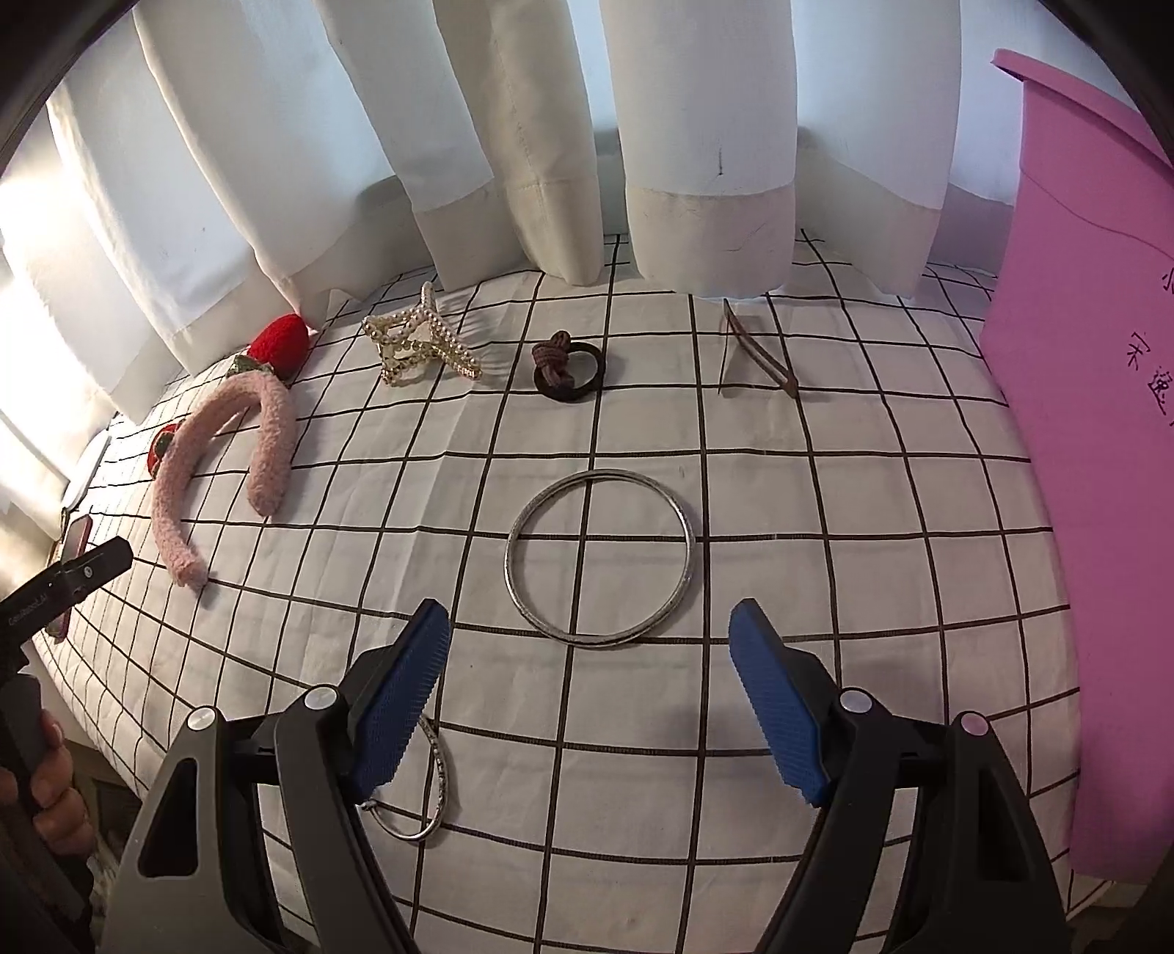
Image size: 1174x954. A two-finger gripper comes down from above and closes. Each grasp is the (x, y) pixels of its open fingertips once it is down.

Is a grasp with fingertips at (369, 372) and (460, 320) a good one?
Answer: Yes

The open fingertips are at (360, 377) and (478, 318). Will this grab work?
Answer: Yes

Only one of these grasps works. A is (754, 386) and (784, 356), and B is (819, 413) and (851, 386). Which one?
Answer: A

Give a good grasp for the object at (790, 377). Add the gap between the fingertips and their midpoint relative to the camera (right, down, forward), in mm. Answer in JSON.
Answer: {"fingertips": [[746, 382], [784, 357]], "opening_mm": 28, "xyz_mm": [84, -62, 197]}

